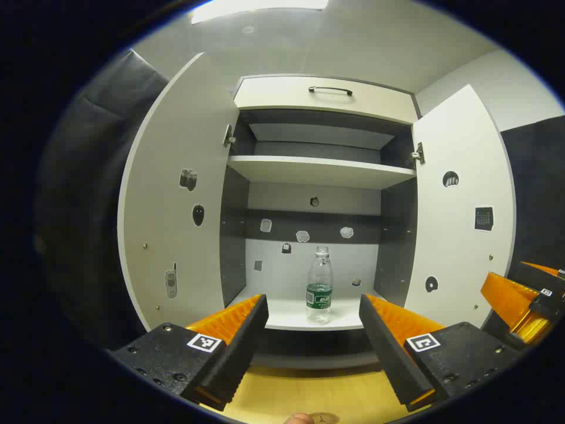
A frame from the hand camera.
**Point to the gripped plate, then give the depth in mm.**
The camera can't see the gripped plate from here.

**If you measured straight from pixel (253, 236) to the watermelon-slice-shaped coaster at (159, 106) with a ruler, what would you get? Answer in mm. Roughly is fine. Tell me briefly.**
This image doesn't seem to have a watermelon-slice-shaped coaster in it.

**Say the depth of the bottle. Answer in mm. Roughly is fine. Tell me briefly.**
Somewhere near 384 millimeters.

